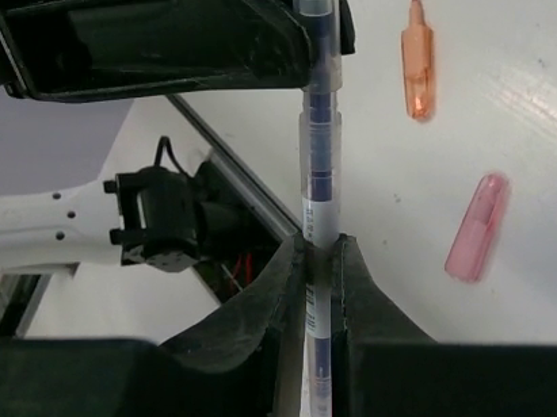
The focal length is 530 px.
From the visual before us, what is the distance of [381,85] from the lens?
18.96 inches

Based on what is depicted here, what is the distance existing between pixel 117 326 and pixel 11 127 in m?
0.292

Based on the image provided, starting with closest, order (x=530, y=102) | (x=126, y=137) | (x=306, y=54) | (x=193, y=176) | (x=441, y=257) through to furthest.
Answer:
1. (x=306, y=54)
2. (x=530, y=102)
3. (x=441, y=257)
4. (x=193, y=176)
5. (x=126, y=137)

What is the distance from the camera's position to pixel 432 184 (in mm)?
435

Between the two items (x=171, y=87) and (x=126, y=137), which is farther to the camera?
(x=126, y=137)

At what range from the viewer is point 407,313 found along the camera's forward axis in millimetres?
442

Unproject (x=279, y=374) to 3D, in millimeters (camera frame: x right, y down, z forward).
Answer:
(0, 21, 71)

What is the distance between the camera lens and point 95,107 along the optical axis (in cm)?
75.3

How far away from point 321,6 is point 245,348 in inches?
2.76

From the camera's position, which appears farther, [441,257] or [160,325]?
[160,325]

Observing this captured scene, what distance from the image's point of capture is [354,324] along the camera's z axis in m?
0.085

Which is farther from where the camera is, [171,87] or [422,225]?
[422,225]

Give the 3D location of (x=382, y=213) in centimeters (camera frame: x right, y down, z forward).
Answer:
(9.3, 0.4, 46.8)

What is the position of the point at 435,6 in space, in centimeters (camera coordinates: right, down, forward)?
(13.8, -17.9, 44.7)

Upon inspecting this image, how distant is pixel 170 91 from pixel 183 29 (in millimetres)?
16

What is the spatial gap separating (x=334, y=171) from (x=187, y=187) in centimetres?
39.8

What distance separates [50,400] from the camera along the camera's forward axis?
3.4 cm

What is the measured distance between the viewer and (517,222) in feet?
1.252

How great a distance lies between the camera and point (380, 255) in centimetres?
46.7

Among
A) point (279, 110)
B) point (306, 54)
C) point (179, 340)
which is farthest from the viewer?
point (279, 110)

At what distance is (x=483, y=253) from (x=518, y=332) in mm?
62

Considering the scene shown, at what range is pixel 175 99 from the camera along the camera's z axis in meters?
0.716

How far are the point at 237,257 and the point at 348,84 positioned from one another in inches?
8.47
